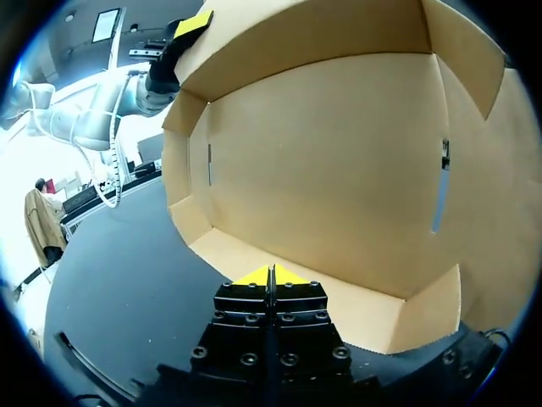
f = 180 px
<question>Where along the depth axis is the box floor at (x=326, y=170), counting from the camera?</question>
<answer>4.0 in</answer>
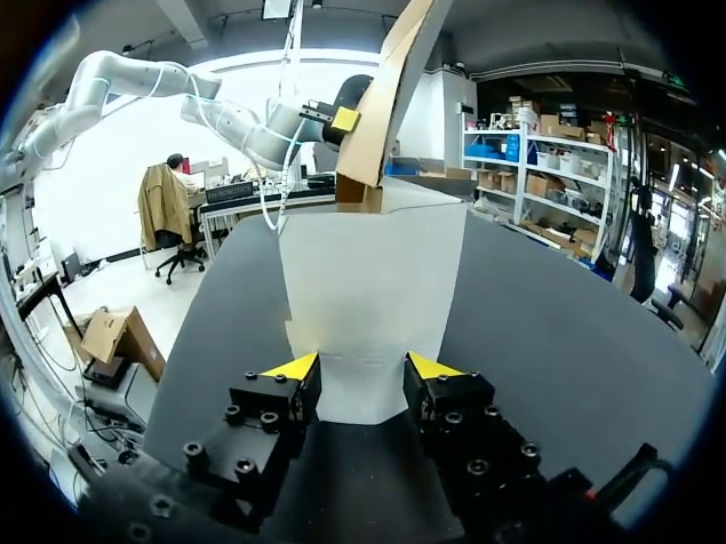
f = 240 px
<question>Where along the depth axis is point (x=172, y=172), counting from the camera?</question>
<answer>59.1 in</answer>
